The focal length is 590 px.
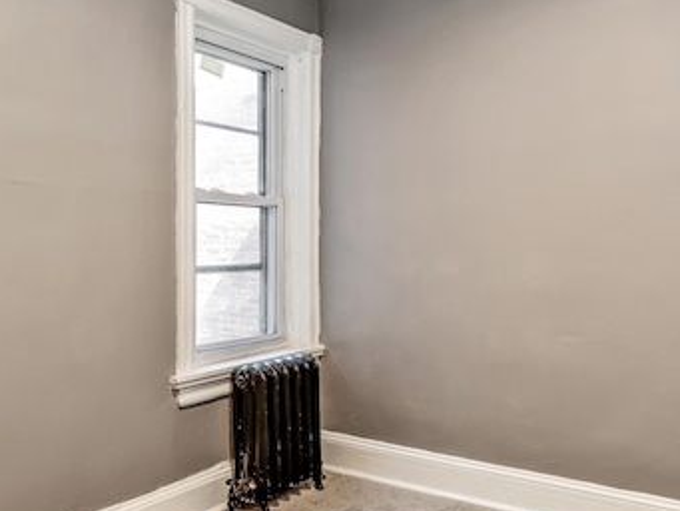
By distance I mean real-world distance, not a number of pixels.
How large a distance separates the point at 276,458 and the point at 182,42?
1874 mm

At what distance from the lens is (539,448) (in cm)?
250

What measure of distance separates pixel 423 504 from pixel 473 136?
1.71 m

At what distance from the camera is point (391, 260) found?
3.00 m

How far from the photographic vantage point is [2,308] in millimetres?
2171

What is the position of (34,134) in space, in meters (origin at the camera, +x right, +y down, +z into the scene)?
(-1.03, -0.42, 2.24)

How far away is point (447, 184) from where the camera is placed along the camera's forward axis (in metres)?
2.79

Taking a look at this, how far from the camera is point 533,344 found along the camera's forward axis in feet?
8.28

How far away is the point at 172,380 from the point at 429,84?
1.77m

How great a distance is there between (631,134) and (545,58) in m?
0.52

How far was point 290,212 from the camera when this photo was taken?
325cm

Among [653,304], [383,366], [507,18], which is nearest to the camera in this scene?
[653,304]

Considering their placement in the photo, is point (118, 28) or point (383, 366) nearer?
point (118, 28)

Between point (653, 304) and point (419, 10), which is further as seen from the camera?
point (419, 10)

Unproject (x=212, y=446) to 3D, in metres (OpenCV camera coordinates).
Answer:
(-0.55, 0.86, 2.77)

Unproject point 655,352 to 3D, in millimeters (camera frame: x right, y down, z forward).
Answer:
(1244, 382, 2179)

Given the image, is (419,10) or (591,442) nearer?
(591,442)

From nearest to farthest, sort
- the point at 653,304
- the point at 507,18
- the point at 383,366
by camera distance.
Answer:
1. the point at 653,304
2. the point at 507,18
3. the point at 383,366

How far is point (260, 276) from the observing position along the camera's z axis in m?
3.24

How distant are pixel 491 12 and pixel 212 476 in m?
2.43

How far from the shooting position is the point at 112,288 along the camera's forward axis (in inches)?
96.1

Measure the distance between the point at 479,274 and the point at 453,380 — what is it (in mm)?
530

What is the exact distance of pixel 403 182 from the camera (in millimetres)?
2947
